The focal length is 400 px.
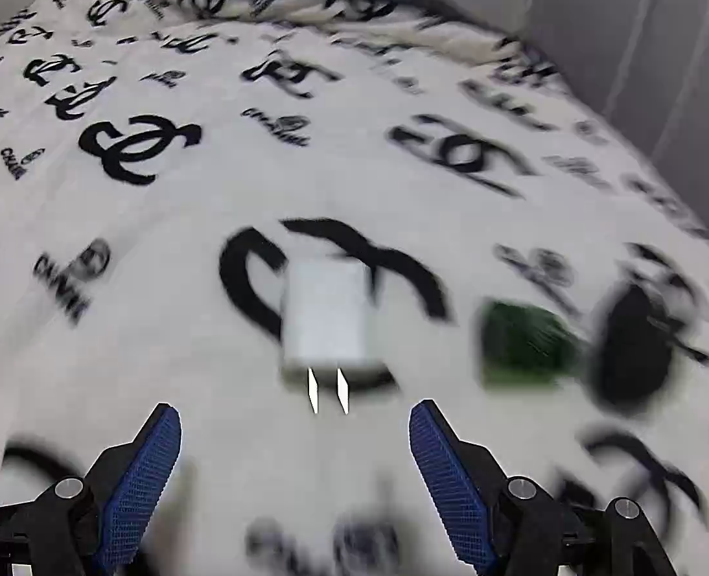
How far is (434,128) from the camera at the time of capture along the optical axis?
325 mm

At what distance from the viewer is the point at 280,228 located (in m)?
0.21

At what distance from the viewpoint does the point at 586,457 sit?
5.98 inches

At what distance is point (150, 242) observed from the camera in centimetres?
19.3

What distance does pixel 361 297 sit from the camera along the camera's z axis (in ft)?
0.59

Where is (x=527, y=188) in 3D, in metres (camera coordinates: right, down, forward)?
(0.138, -0.079, 0.287)

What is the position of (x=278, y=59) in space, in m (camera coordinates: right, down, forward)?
(-0.077, -0.260, 0.393)

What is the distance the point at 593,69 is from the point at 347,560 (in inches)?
88.09

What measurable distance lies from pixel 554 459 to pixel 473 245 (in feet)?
0.42

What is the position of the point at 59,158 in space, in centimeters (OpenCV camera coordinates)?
(-22.8, -10.9, 24.1)

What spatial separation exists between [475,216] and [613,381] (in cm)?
13.4

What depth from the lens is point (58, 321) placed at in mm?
153

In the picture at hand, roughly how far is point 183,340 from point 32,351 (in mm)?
79

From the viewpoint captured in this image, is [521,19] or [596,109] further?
[521,19]

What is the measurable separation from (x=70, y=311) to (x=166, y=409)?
0.348ft

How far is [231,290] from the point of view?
18.1 centimetres

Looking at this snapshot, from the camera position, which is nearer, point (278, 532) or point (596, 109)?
point (278, 532)

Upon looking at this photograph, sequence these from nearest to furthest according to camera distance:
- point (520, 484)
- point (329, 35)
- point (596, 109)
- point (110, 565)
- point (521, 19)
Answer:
1. point (110, 565)
2. point (520, 484)
3. point (329, 35)
4. point (596, 109)
5. point (521, 19)

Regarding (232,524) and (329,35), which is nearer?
(232,524)

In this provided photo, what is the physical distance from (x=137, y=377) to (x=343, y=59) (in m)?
0.42

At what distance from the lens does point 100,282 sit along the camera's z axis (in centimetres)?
17.2

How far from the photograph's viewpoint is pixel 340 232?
8.60 inches

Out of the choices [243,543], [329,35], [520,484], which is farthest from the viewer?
[329,35]
